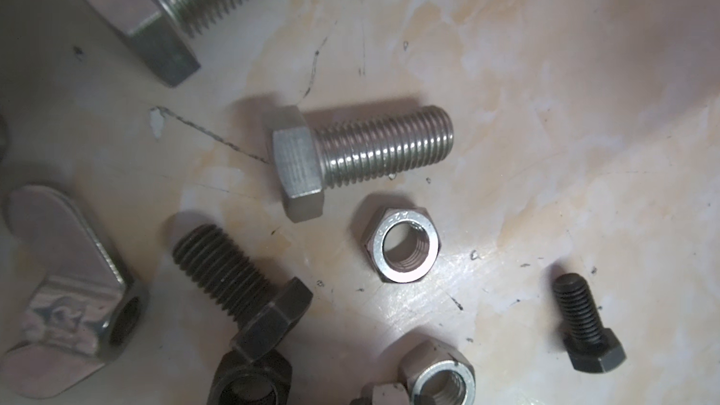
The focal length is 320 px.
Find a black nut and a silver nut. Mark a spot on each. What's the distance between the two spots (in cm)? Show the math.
Black nut: pixel (250, 388), depth ≈ 9.5 cm
Silver nut: pixel (436, 370), depth ≈ 10.1 cm
Difference across the image ≈ 5.6 cm
Depth difference = 10.1 - 9.5 = 0.6 cm
Total distance = √(difference across the image² + depth difference²) = √(5.6² + 0.6²) = 5.6 cm
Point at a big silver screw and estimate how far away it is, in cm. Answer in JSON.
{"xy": [350, 152], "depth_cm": 7.9}
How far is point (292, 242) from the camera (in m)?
0.095
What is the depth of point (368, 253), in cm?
9.4
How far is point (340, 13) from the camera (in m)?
0.089
